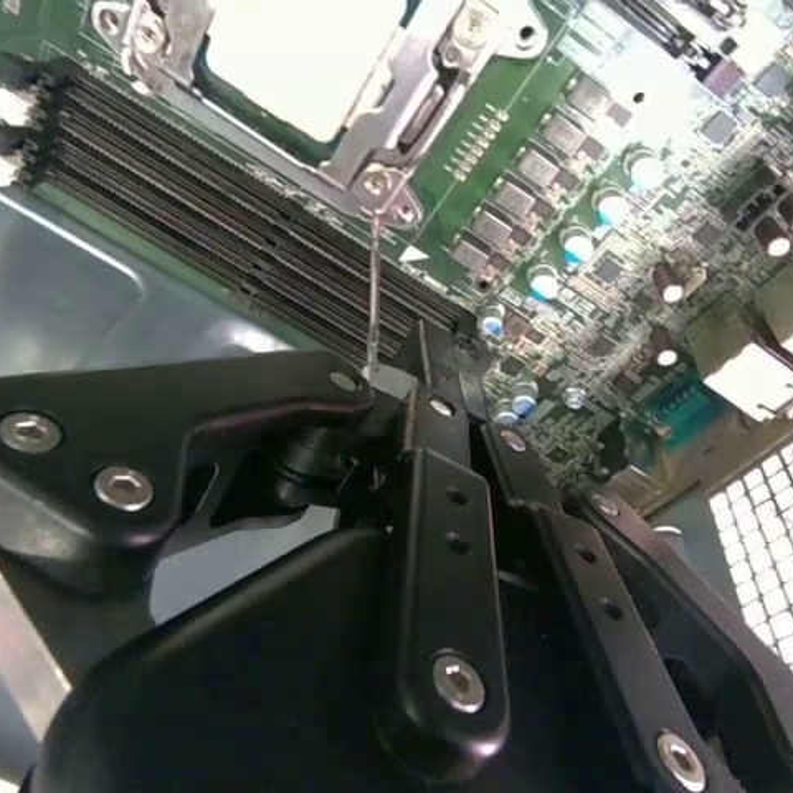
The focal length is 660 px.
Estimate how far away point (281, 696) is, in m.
0.063
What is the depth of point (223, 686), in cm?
6.1
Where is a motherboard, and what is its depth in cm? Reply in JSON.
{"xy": [608, 199], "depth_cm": 17.5}
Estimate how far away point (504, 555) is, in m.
0.107
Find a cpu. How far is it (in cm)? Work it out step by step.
Position in the image: (298, 63)
Opposite edges: (212, 70), (370, 70)
Apparent size = 370 − 212 = 158 px
Real size ≈ 4.2 cm
Depth = focal length × real size ÷ apparent size = 660 × 4.2 ÷ 158 = 17.5 cm
